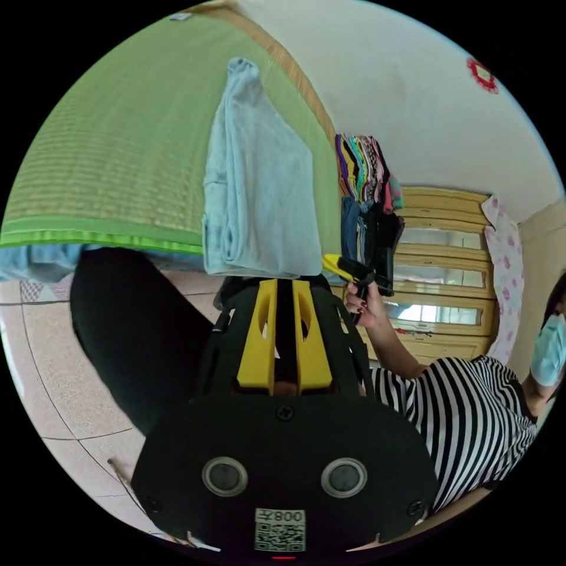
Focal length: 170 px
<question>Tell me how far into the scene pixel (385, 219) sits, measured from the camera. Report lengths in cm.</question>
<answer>Close to 112.9 centimeters.</answer>
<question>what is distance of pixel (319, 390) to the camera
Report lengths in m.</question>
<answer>Roughly 0.062 meters from the viewpoint.</answer>
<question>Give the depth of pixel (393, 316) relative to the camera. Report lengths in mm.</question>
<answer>I'd estimate 1572 millimeters.</answer>
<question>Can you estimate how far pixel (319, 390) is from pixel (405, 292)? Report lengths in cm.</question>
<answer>Close to 188.3 centimeters.</answer>
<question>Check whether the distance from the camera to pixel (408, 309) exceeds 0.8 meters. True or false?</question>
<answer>True</answer>
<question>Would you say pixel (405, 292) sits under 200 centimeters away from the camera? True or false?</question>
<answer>True</answer>
